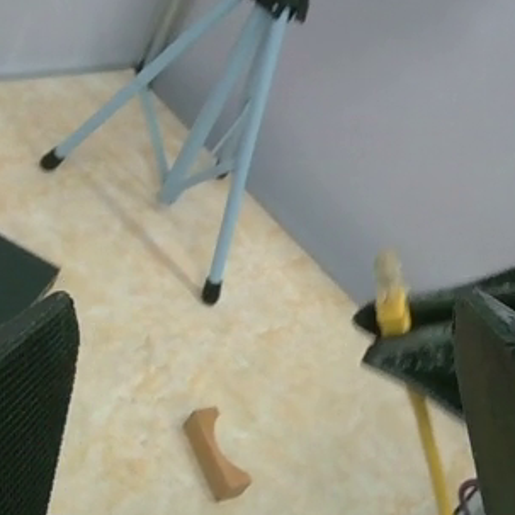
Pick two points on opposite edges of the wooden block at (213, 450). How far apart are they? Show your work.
True size: about 7.8 cm
Edges: (195, 412), (236, 496)
Size in pixels = sqrt((236 - 195)^2 + (496 - 412)^2) = 93 px
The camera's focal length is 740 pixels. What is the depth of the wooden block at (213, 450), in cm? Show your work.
Depth = focal length * true size / size in pixels = 740 * 7.8 / 93 = 62.1 cm
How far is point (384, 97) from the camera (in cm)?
88.7
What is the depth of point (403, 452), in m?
0.754
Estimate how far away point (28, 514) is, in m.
0.115
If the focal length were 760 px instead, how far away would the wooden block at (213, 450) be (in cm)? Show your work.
Depth = focal length * true size / size in pixels = 760 * 7.8 / 93 = 63.7 cm
